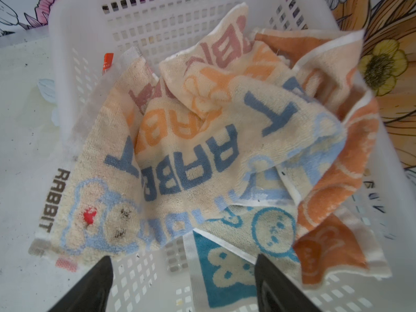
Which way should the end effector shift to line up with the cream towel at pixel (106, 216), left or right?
Left
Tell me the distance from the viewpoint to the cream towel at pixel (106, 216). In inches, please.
5.4 inches
